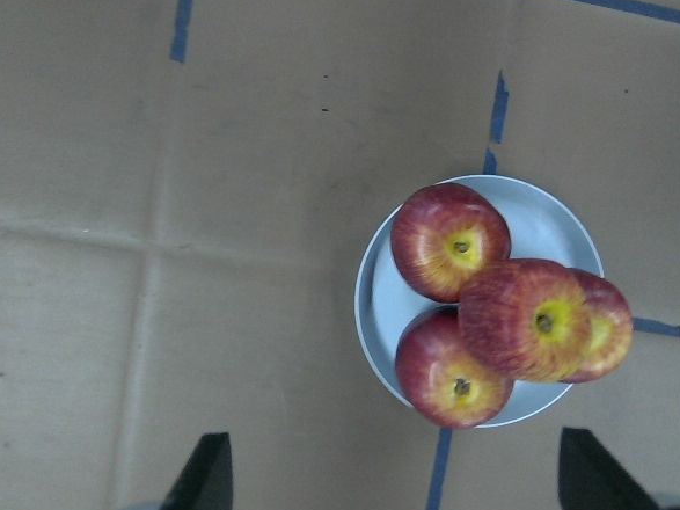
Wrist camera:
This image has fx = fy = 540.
Between the spot at pixel (436, 359) and the spot at pixel (182, 227), the one more in the foreground is the spot at pixel (436, 359).
Between the spot at pixel (458, 223) and the spot at pixel (322, 55), the one more in the foreground is the spot at pixel (458, 223).
The depth at the spot at pixel (191, 364) is 15.5 inches.
The segment joining the spot at pixel (436, 359) and the spot at pixel (182, 227) has a length of 7.8 inches.
The photo places the spot at pixel (368, 315) at a depth of 15.3 inches.
In this image, the depth of the spot at pixel (548, 50) is roughly 15.3 inches.
